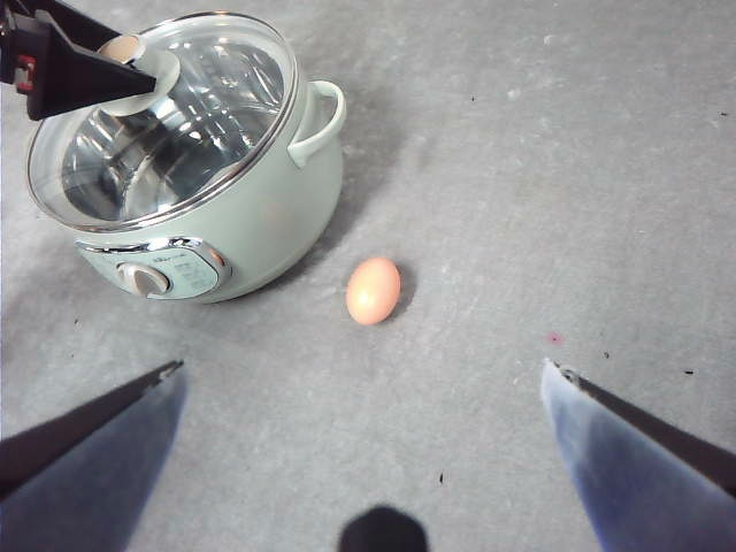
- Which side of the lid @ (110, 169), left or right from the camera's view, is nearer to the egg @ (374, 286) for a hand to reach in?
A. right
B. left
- A
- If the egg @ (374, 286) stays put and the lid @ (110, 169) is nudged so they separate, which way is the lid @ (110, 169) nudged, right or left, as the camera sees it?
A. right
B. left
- B
